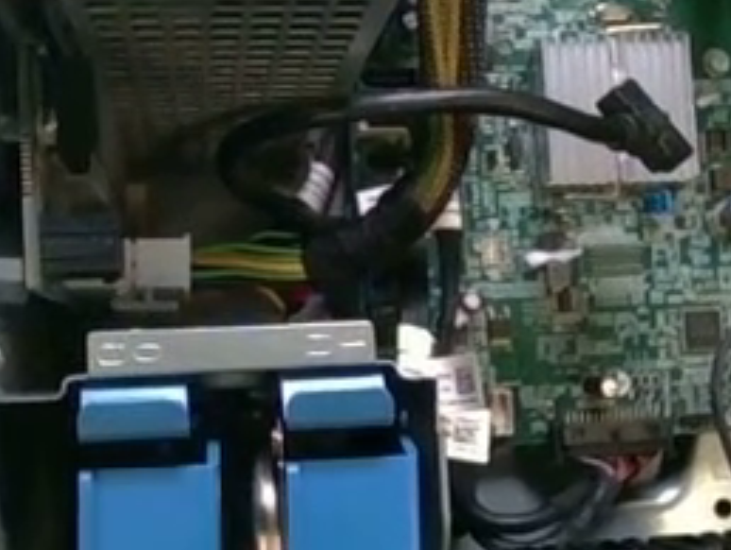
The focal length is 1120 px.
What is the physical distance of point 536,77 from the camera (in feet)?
1.06

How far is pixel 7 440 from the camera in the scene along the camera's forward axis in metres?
0.17

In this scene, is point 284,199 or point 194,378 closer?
point 194,378

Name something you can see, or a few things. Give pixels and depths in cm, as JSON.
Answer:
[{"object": "disk", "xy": [355, 523], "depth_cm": 17.4}]

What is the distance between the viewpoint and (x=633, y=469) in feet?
1.05

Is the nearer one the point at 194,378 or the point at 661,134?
the point at 194,378

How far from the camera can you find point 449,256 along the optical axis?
26.9cm

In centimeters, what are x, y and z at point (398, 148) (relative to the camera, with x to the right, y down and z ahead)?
(0.9, -3.6, 31.8)

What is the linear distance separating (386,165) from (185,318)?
4.09 inches

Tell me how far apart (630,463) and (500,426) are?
0.04m

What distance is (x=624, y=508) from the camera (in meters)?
0.34

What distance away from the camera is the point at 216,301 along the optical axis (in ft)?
0.78

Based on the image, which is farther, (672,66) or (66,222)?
(672,66)

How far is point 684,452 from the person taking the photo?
1.121 ft

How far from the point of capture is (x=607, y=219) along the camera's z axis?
32.8 cm

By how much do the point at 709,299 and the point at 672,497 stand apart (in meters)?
0.06

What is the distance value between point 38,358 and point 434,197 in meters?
0.10

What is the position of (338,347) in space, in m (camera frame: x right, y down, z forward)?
(-0.004, 0.011, 0.176)
